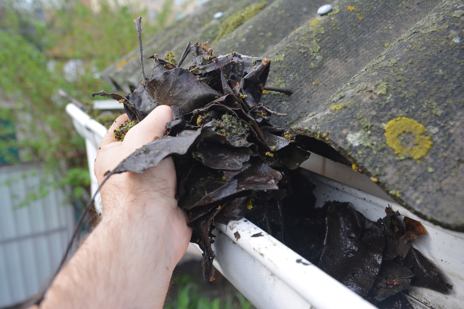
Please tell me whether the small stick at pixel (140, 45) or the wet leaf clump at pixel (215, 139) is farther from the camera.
I think the small stick.

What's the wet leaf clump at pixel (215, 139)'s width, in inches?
Maybe 7.6 inches.

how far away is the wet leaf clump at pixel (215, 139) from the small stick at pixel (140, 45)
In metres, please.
Somewhere around 0.180 metres.

